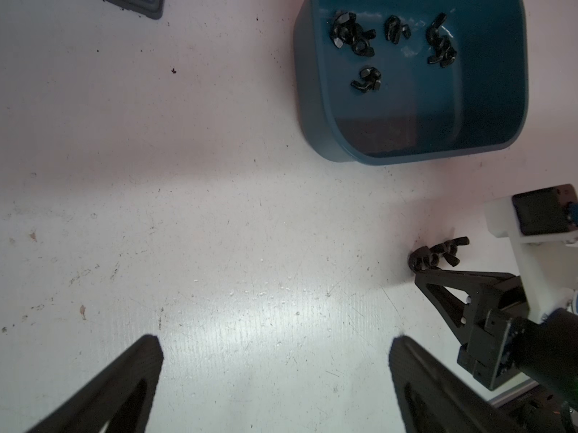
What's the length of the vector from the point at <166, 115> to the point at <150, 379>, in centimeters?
Somewhere around 17.9 cm.
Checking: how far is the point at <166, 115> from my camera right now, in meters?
Maybe 0.194 m.
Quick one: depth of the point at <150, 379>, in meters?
That's 0.089 m.
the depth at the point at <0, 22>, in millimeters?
It's 151 mm away.
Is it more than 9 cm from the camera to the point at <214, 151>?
Yes.
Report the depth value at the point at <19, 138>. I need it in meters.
0.158 m from the camera.
